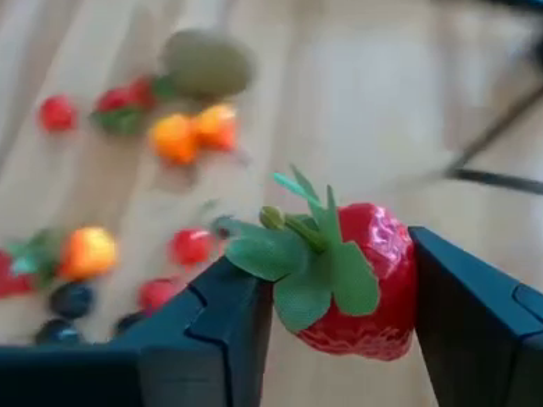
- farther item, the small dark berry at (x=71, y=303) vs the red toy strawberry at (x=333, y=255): The small dark berry
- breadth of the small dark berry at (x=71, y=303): 2.5 centimeters
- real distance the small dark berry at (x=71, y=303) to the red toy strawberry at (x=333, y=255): 22.9 centimeters
